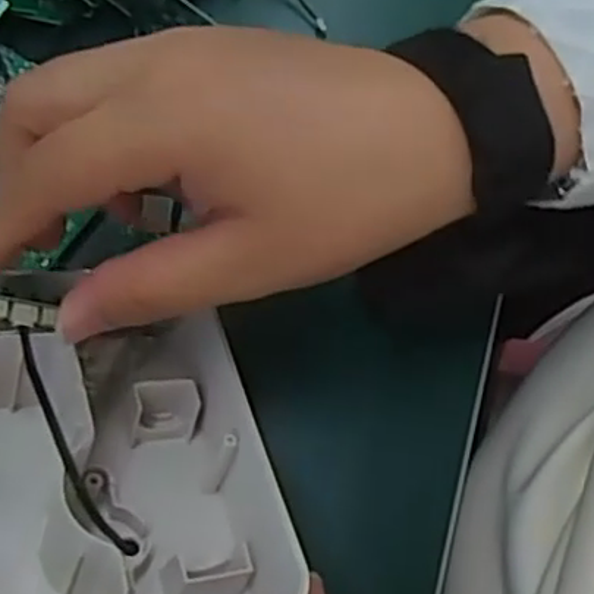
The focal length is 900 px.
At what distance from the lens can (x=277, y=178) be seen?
0.237 m

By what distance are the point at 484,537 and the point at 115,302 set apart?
0.557 ft

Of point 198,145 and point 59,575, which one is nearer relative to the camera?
point 198,145

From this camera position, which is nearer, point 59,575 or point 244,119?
point 244,119

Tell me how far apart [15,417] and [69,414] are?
34mm

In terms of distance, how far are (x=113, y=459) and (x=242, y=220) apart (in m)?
0.102

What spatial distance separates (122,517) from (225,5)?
0.770ft

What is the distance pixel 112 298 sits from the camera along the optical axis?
25.6 cm

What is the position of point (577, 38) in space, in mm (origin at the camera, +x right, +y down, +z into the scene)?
(81, -75, 260)

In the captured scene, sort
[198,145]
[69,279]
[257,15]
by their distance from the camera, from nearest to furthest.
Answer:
[198,145] < [69,279] < [257,15]

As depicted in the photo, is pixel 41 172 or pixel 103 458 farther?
pixel 103 458

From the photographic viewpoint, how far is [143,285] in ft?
0.828

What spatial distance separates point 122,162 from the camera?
0.232 m

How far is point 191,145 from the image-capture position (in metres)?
0.232

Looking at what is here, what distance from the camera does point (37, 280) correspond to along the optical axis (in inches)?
11.42

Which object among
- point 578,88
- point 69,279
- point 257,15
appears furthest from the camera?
point 257,15

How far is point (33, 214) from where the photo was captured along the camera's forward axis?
0.806 feet

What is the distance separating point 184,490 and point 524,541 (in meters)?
0.111

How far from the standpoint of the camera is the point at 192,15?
1.177 ft

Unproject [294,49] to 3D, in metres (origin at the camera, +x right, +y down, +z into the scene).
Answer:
(-0.001, -0.072, 0.259)

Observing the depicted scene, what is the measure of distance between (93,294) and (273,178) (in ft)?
0.209

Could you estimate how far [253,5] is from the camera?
40.2cm

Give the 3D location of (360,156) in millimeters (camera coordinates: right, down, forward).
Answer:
(17, -38, 239)
